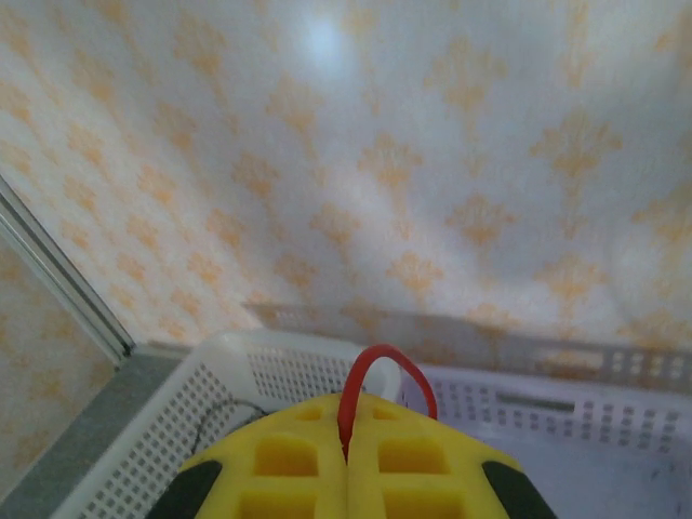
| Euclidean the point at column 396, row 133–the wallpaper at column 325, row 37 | 8.9 centimetres |
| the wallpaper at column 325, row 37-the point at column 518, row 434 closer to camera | The wallpaper at column 325, row 37 |
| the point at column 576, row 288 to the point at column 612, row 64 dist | 18.9 centimetres |
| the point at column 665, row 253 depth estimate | 32.5 centimetres |
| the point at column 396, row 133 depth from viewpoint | 34.2 centimetres |
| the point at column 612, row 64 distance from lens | 26.2 centimetres |
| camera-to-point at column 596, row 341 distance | 40.1 centimetres |
